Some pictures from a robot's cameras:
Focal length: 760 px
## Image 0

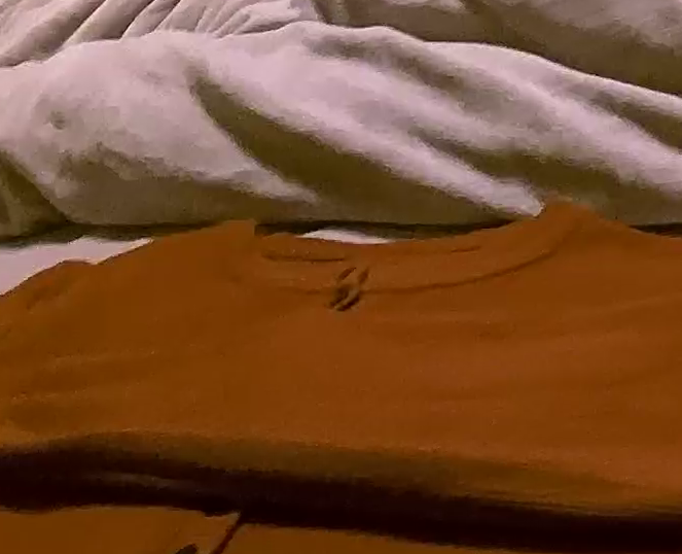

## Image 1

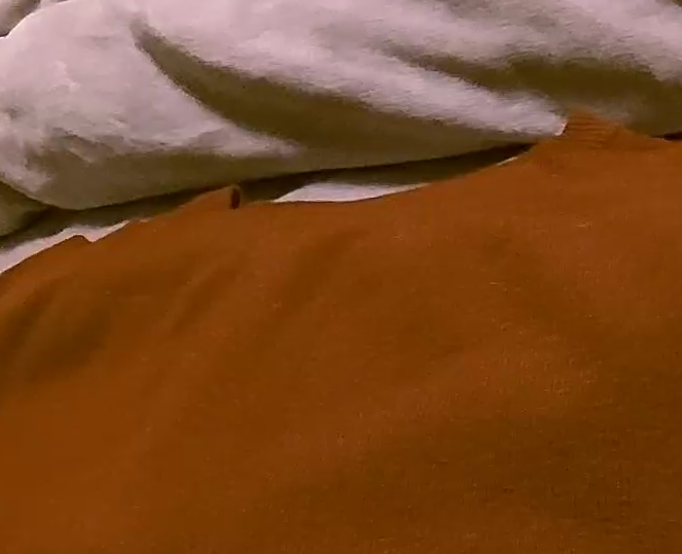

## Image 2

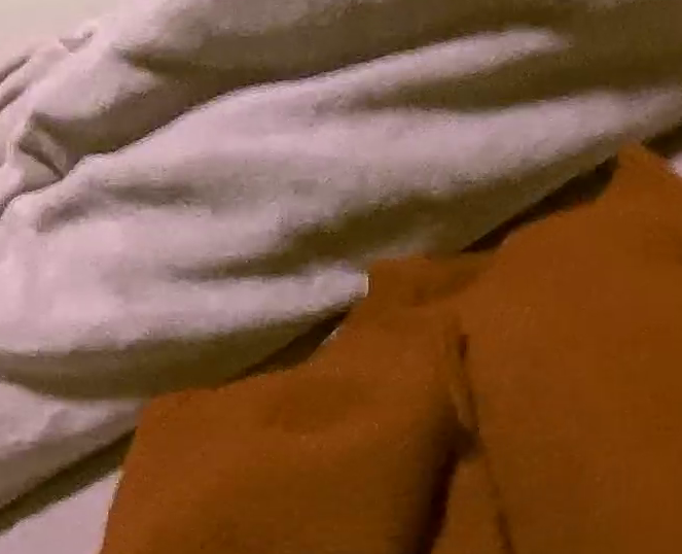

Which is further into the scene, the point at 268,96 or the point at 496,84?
the point at 268,96
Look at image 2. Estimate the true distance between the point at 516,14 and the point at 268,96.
0.12m
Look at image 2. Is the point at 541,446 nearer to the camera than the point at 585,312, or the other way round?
the point at 541,446
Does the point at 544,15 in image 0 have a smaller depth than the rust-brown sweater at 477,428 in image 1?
no
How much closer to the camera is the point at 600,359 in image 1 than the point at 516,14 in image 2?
0.09m
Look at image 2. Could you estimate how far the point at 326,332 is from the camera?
0.34m
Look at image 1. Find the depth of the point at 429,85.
0.34m
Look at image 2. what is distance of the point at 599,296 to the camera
0.19m
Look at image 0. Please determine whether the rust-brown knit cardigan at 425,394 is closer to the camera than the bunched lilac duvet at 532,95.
yes
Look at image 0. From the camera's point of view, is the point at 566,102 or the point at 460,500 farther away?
the point at 566,102
